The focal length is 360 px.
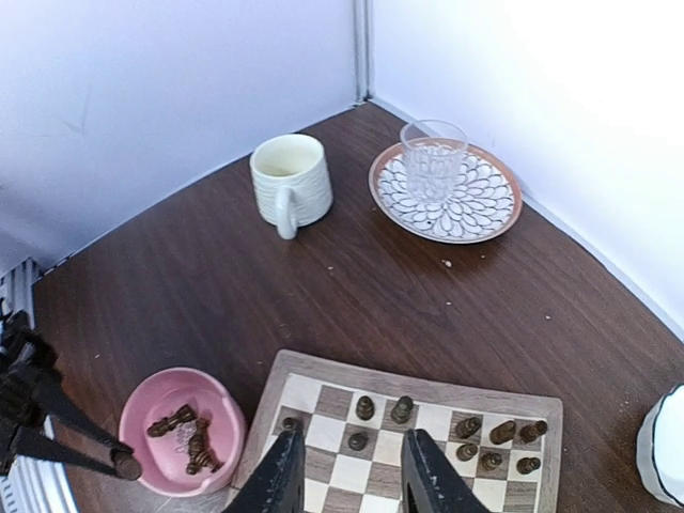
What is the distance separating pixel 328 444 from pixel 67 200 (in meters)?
0.53

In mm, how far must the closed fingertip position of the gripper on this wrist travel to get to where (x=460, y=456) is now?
237

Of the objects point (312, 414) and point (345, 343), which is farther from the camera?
point (345, 343)

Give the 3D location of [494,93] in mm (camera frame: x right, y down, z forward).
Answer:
(215, -234, 466)

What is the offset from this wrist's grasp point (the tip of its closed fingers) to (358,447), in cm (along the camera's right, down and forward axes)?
(0.8, 11.1, 18.9)

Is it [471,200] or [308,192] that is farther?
[471,200]

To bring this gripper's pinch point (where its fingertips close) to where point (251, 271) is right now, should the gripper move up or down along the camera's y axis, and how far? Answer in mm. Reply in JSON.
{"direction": "up", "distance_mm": 32}

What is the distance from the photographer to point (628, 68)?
0.28 meters

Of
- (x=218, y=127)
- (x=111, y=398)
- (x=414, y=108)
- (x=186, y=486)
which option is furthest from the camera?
(x=414, y=108)

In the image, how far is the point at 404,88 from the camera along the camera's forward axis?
2.015 ft

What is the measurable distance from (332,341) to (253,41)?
18.85 inches

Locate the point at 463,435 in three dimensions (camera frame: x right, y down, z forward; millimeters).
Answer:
(100, 156, 275)

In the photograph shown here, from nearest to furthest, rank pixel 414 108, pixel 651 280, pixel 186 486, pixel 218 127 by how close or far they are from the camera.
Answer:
1. pixel 186 486
2. pixel 651 280
3. pixel 218 127
4. pixel 414 108

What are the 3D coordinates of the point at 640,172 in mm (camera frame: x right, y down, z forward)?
(357, -99, 334)

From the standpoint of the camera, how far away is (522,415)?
0.29 metres

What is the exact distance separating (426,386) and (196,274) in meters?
0.31

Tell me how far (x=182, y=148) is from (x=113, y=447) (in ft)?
1.65

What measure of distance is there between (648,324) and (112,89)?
80.8cm

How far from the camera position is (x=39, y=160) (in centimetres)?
39.2

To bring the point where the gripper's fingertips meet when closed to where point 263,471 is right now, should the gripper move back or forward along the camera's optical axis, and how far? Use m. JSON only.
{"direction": "back", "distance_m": 0.023}

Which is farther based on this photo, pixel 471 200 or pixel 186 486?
pixel 471 200

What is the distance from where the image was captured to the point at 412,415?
0.30 meters

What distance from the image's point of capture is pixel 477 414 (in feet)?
0.97

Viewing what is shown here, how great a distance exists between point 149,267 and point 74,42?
336 millimetres

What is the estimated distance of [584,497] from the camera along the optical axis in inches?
9.81

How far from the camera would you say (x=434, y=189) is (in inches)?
17.88

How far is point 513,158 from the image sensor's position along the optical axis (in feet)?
1.64
